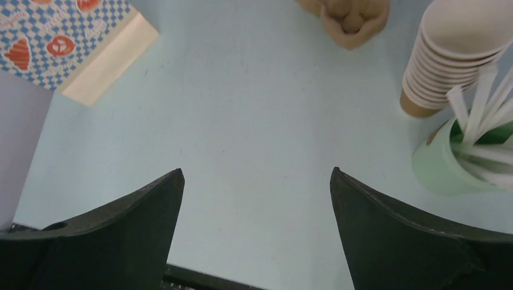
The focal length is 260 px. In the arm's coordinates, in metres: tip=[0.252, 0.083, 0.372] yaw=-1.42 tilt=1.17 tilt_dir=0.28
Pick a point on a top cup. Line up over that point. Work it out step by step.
Top cup: pixel (465, 25)
Spot straight below the gripper: (314, 202)
Error right in the image ≈ 0.190 m
Error up in the image ≈ 0.173 m
Image right, in the arm's axes = (cos(yaw), sin(yaw)) = (cos(-1.42), sin(-1.42)) = (0.150, -0.989)
Image up, in the arm's axes = (-sin(yaw), cos(yaw)) = (0.989, 0.150)
Move = error right × image right + error up × image up = 0.190 × (0.150, -0.989) + 0.173 × (0.989, 0.150) = (0.200, -0.162) m
Goal = tip + move = (0.252, 0.083) + (0.200, -0.162) = (0.452, -0.079) m
Length of the move = √(0.200² + (-0.162)²) = 0.257 m
Already lined up (within 0.02 m)? 0.257 ≥ 0.02, so no
